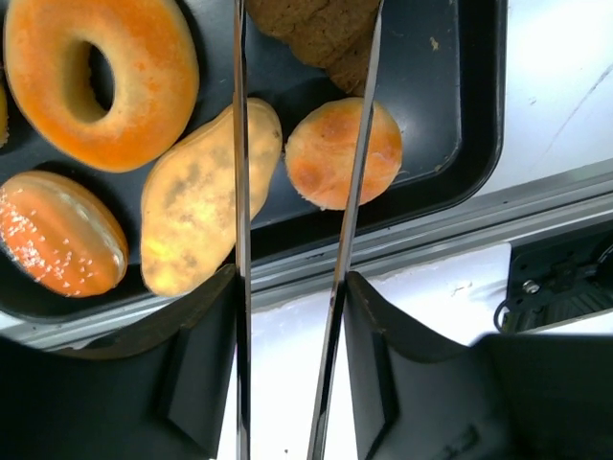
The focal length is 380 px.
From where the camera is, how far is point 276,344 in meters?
0.323

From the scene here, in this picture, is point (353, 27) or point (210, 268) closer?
point (353, 27)

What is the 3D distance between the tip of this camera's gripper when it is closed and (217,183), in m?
0.080

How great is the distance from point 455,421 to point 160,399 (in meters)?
0.054

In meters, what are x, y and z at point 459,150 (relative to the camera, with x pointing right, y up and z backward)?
(0.103, 0.056, -0.253)

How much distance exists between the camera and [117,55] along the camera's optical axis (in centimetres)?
16.4

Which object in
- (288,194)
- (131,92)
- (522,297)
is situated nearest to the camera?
(131,92)

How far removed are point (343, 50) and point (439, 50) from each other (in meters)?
0.072

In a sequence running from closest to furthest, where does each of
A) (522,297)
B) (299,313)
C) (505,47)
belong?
1. (505,47)
2. (299,313)
3. (522,297)

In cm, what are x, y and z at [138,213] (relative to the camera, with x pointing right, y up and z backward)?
(-10.9, 1.3, -24.3)

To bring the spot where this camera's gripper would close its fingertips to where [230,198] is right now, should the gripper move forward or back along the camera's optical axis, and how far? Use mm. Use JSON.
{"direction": "forward", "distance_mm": 58}

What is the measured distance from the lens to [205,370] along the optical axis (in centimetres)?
9.9

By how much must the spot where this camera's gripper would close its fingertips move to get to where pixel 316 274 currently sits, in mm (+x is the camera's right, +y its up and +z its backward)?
(14, -16, -150)

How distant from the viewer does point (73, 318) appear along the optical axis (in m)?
0.255

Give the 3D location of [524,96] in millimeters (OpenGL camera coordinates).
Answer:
(140, 88, -240)

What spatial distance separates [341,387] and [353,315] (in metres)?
0.293

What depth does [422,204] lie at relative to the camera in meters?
0.253

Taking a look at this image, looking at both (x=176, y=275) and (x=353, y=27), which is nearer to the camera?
(x=353, y=27)

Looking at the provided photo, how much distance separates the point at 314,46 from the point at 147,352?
6.16 inches

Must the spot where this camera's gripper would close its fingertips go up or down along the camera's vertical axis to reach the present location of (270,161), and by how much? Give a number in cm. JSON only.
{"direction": "up", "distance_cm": 5.6}

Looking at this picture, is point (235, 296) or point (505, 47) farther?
point (505, 47)

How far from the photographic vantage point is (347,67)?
0.632 feet

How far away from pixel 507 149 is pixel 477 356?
0.864 ft

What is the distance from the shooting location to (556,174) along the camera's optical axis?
0.277m

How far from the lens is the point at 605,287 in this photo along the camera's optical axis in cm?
31.8

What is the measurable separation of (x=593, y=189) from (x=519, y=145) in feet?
0.293

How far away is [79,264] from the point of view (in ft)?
0.690
